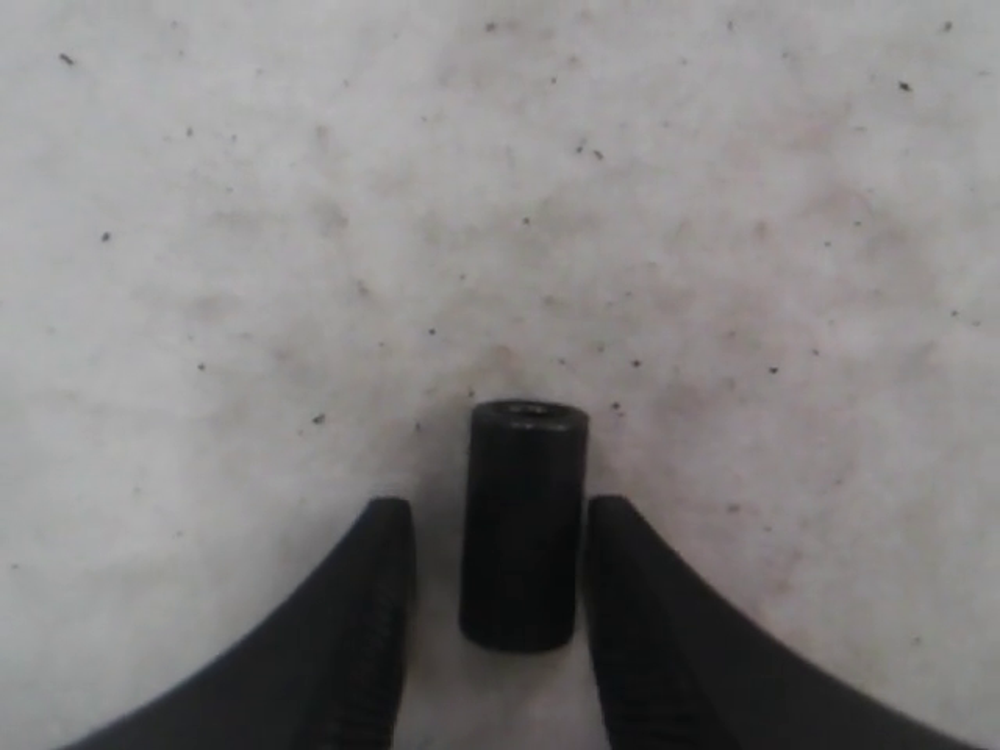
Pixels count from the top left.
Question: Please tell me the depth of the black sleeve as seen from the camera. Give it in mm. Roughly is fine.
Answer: 109mm

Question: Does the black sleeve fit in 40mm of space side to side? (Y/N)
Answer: Y

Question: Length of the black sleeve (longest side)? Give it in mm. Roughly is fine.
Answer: 36mm

